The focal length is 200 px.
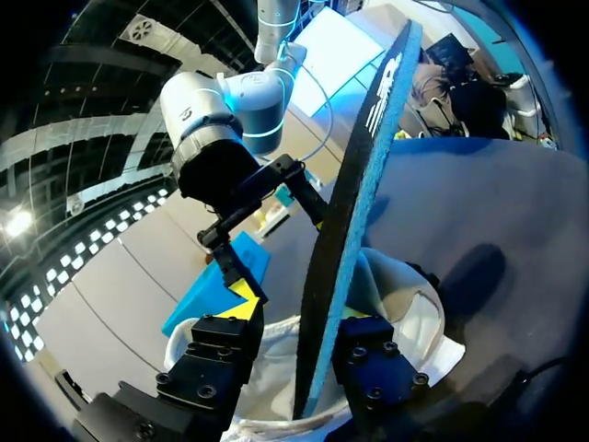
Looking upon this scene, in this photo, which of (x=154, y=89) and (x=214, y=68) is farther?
(x=214, y=68)

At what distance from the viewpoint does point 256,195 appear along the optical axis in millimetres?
190

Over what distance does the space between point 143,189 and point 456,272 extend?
7030 millimetres

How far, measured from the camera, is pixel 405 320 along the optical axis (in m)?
0.08

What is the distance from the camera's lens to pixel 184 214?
7.602 feet

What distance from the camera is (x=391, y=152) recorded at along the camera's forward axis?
0.54 meters

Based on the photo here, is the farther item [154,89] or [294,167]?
[154,89]

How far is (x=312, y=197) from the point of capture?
182 mm

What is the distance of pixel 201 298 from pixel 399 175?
522mm

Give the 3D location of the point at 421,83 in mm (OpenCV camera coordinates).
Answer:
(1132, -1257, 1087)

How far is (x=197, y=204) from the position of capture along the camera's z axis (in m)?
2.42

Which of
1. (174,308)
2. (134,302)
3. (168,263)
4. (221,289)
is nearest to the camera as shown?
(221,289)

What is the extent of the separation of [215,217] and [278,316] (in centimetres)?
243.1

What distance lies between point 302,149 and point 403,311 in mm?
2241

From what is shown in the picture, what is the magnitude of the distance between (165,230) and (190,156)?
8.108 ft

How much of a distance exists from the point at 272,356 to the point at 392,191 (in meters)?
0.37

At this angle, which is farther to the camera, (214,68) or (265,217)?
(214,68)

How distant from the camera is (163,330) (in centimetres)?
43.1

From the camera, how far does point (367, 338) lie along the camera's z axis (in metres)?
0.07

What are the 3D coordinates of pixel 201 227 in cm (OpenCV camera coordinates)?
(-123.0, 3.1, 241.0)

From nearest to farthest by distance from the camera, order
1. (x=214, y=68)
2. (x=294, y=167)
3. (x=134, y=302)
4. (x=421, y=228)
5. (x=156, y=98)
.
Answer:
(x=294, y=167), (x=421, y=228), (x=134, y=302), (x=156, y=98), (x=214, y=68)

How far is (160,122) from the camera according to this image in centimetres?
399.6

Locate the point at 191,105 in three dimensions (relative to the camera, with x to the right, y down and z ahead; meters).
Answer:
(-0.130, -0.155, 0.191)
